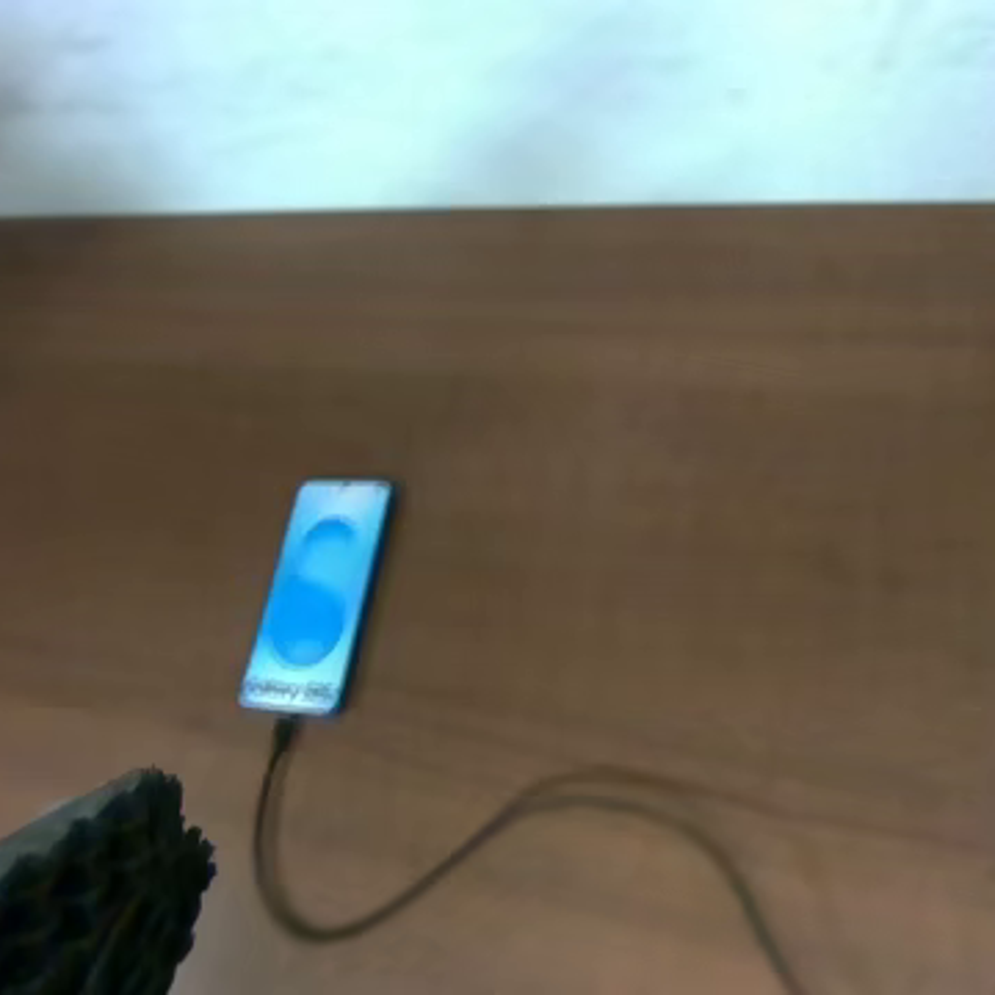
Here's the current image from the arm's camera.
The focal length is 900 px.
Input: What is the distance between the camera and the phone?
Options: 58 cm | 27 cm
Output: 58 cm
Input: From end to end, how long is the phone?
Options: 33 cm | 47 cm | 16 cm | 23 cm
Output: 16 cm
